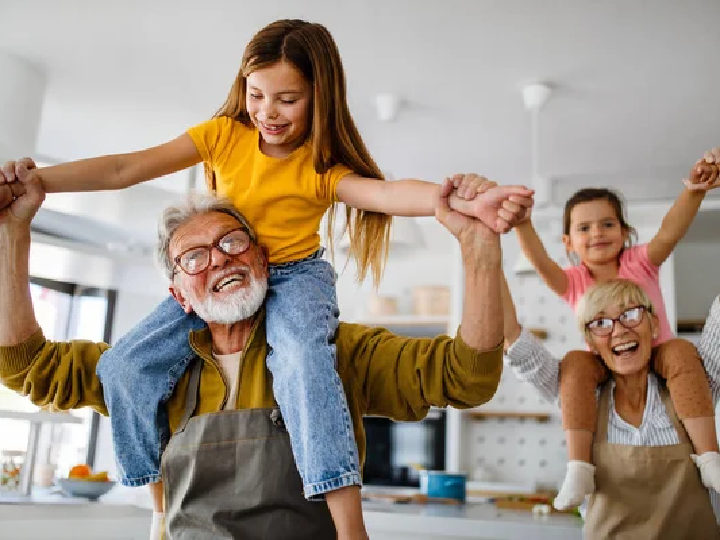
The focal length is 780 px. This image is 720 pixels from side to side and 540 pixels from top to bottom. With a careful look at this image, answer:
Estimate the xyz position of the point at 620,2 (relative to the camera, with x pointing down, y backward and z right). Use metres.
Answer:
(-0.99, -2.86, 0.96)

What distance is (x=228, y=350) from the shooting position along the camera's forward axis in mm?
1597

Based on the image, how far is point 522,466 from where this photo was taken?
5.00 m

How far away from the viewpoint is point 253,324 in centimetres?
160

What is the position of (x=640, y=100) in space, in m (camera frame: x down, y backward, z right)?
(-0.80, -3.67, 1.33)

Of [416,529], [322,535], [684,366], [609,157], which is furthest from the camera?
[609,157]

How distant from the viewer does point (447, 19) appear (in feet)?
9.91

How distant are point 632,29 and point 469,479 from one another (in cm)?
305

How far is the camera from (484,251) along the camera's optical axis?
51.3 inches

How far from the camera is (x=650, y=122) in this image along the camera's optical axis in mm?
3927

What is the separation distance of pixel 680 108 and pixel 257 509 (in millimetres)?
3142

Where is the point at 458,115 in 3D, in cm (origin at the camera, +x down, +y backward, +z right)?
(-78, -393, 50)

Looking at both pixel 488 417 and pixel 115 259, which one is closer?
pixel 115 259

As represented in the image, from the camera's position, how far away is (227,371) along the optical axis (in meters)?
1.57

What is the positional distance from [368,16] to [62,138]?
91.4 inches

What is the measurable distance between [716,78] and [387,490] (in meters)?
2.50

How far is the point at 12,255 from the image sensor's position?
1.47 meters

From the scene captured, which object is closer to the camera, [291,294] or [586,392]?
[291,294]

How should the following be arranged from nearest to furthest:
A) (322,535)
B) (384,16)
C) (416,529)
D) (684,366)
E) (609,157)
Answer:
(322,535)
(684,366)
(416,529)
(384,16)
(609,157)

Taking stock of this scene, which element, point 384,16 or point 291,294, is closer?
point 291,294

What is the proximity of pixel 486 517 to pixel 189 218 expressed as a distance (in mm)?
1539

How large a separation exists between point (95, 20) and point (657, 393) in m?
2.60

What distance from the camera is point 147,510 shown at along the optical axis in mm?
3656
